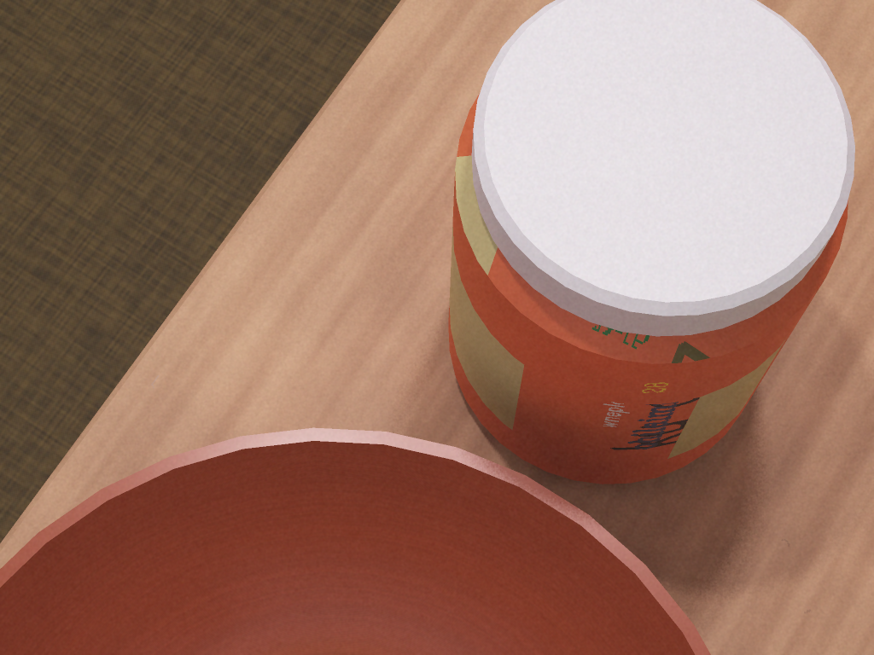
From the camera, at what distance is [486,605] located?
37.3cm

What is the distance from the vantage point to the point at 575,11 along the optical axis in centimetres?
31.9

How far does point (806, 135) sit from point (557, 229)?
53 millimetres

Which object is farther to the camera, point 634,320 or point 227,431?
point 227,431

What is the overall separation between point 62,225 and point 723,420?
788mm

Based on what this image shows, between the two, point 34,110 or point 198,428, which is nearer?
point 198,428

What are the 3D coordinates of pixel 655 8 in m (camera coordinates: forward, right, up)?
(0.319, 0.044, 0.064)

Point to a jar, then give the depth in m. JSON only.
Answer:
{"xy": [640, 227], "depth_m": 0.302}

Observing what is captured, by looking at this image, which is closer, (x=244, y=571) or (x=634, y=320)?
(x=634, y=320)

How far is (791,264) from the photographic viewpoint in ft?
0.985

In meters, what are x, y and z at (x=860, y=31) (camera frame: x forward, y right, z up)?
(0.454, 0.121, 0.084)

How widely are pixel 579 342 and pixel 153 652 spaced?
0.133 metres

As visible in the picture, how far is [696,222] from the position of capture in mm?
303

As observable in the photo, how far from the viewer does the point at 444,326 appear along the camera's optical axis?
0.421m

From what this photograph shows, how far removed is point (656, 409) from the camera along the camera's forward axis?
0.343 meters

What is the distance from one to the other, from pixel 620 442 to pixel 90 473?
5.40 inches

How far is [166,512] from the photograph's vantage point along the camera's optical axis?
35.8 centimetres

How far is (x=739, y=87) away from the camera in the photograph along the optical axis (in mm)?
313
